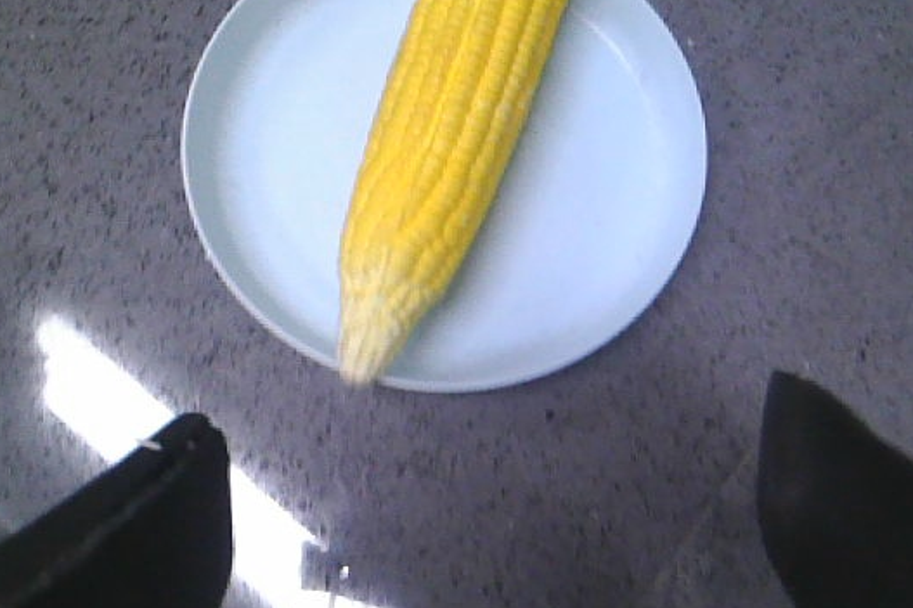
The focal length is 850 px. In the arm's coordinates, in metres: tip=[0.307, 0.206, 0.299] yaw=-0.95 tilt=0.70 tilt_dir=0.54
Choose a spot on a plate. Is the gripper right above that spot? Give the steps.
Plate: pixel (588, 229)
Spot straight below the gripper: (468, 510)
Error right in the image: about 0.044 m
Error up in the image: about 0.098 m
Image right, in the arm's axes = (cos(yaw), sin(yaw)) = (cos(-0.95), sin(-0.95)) = (0.582, -0.813)
Image up, in the arm's axes = (-sin(yaw), cos(yaw)) = (0.813, 0.582)
Move = error right * image right + error up * image up = 0.044 * (0.582, -0.813) + 0.098 * (0.813, 0.582) = (0.105, 0.021) m
New position = tip + move = (0.307, 0.206) + (0.105, 0.021) = (0.412, 0.227) m
Distance to move = sqrt(0.105^2 + 0.021^2) = 0.107 m
Lined up (within 0.02 m)? 0.107 >= 0.02, so no
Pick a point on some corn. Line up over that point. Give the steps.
Corn: pixel (484, 21)
Spot straight below the gripper: (468, 510)
Error right in the image: about 0.005 m
Error up in the image: about 0.153 m
Image right, in the arm's axes = (cos(yaw), sin(yaw)) = (cos(-0.95), sin(-0.95)) = (0.582, -0.813)
Image up, in the arm's axes = (-sin(yaw), cos(yaw)) = (0.813, 0.582)
Move = error right * image right + error up * image up = 0.005 * (0.582, -0.813) + 0.153 * (0.813, 0.582) = (0.127, 0.085) m
New position = tip + move = (0.307, 0.206) + (0.127, 0.085) = (0.434, 0.291) m
Distance to move = sqrt(0.127^2 + 0.085^2) = 0.153 m
Lined up before moving (within 0.02 m)? 0.153 >= 0.02, so no
